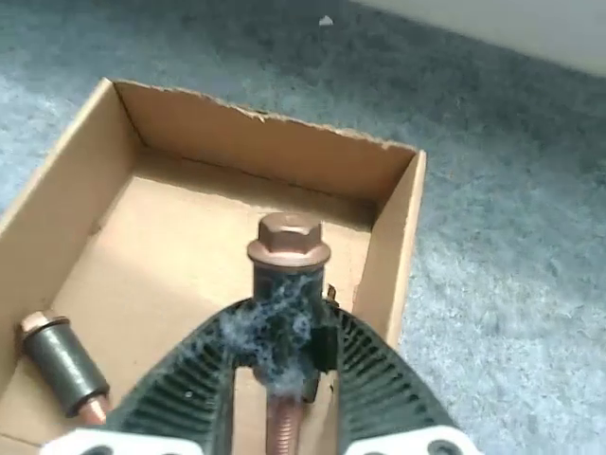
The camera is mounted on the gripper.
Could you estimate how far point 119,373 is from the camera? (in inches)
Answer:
7.2 in
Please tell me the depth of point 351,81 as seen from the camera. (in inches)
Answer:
11.1 in
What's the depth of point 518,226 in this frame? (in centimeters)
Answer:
23.3 cm
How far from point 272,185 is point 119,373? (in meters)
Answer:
0.116 m
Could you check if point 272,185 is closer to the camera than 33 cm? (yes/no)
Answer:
Yes
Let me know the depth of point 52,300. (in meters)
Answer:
0.193 m
